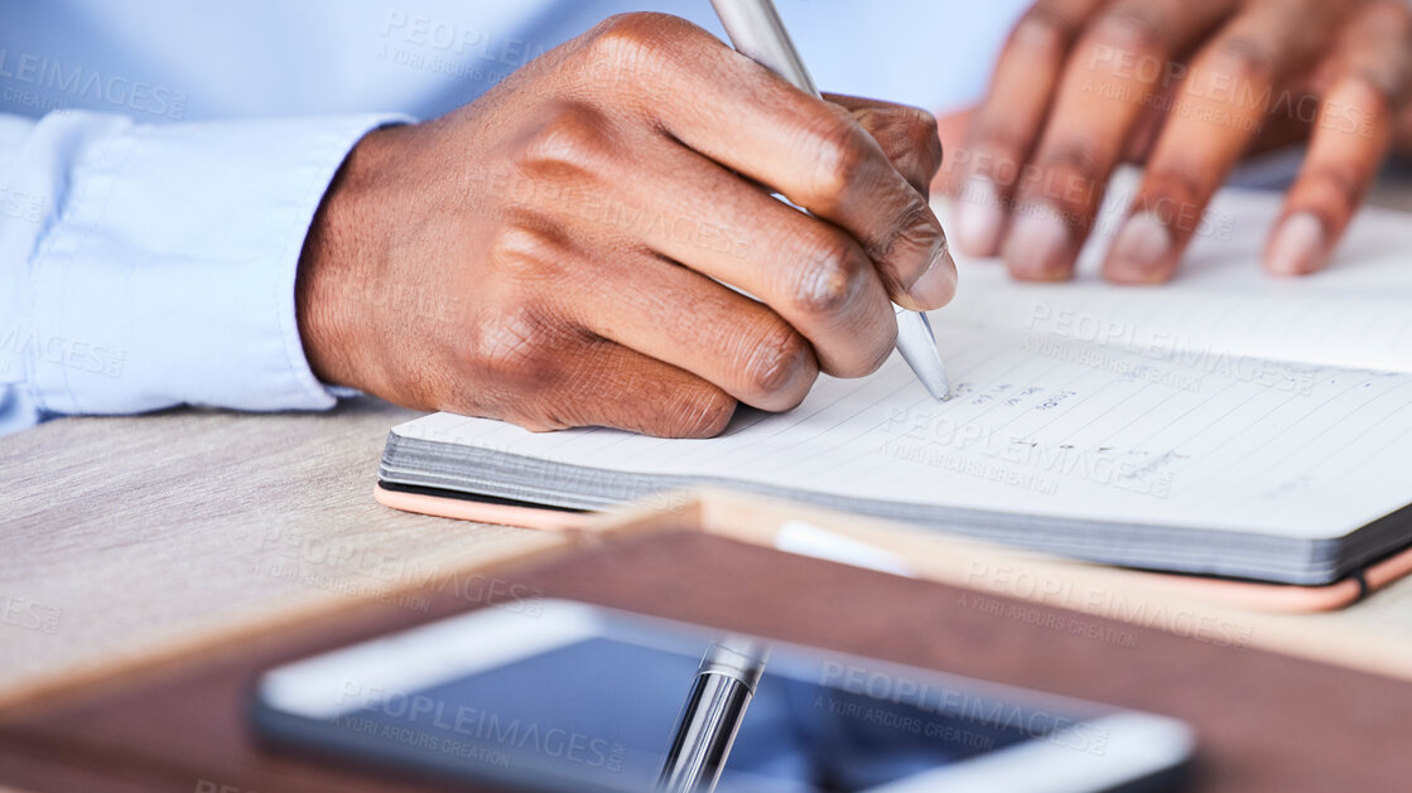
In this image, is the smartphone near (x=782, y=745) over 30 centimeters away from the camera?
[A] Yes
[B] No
[A] Yes
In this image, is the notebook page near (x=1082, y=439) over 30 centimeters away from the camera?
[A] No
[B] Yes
[B] Yes
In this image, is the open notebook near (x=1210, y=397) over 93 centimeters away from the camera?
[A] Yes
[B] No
[B] No
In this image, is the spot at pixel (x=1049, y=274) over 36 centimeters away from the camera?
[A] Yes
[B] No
[A] Yes
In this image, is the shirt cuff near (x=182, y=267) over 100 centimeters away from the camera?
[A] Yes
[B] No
[B] No
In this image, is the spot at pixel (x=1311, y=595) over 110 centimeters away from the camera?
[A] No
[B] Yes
[A] No
